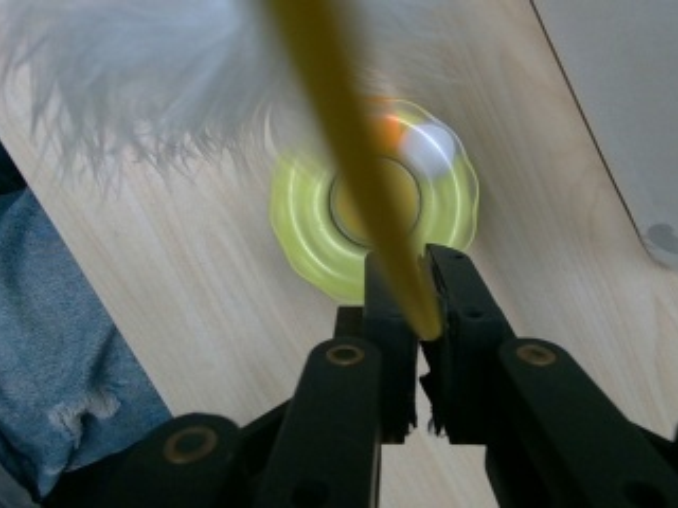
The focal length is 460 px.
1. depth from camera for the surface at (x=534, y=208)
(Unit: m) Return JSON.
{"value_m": 0.24}
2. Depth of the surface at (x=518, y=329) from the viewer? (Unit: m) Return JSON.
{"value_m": 0.24}
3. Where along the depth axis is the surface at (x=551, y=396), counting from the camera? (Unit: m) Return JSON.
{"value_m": 0.06}
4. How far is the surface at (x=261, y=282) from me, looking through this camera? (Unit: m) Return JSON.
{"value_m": 0.24}
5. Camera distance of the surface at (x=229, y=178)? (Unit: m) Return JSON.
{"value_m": 0.24}
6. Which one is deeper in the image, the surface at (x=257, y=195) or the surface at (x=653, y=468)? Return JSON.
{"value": "surface at (x=257, y=195)"}
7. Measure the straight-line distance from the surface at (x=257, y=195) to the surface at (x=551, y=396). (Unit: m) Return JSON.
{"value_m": 0.20}
